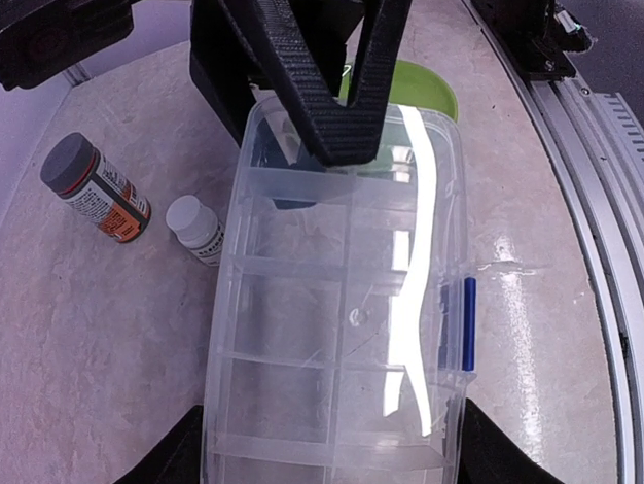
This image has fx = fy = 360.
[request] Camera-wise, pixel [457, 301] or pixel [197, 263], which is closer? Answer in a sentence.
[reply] Comparing pixel [457, 301] with pixel [197, 263], the nearer to the camera is pixel [457, 301].
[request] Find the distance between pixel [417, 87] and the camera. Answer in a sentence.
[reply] Pixel [417, 87] is at a depth of 12.6 inches.
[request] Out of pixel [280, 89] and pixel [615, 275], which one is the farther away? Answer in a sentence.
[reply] For pixel [280, 89] versus pixel [615, 275], the deeper object is pixel [615, 275].
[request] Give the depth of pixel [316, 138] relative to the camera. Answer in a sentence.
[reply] The camera sees pixel [316, 138] at a depth of 3.3 inches.
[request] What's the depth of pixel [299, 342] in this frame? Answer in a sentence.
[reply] The distance from the camera to pixel [299, 342] comes out to 3.4 inches.
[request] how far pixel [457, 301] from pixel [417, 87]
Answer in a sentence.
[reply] Pixel [417, 87] lies at a distance from pixel [457, 301] of about 11.4 inches.
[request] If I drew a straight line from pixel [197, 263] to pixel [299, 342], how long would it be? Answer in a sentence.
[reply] A string stretched from pixel [197, 263] to pixel [299, 342] would measure 8.9 inches.
